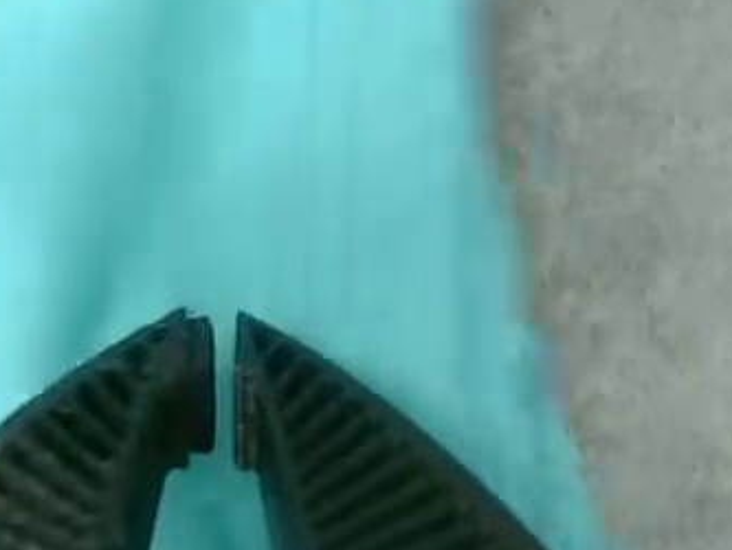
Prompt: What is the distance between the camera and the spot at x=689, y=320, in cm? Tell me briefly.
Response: Close to 18.8 centimetres.

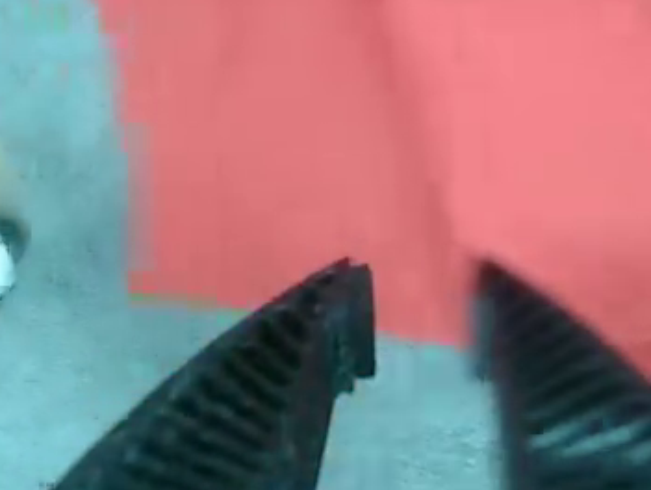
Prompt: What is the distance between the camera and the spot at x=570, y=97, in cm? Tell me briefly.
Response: Close to 18.4 centimetres.

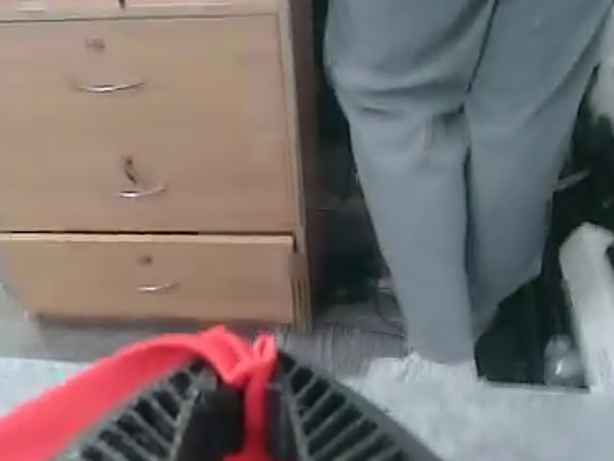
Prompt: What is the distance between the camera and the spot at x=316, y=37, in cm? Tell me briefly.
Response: Close to 110.6 centimetres.

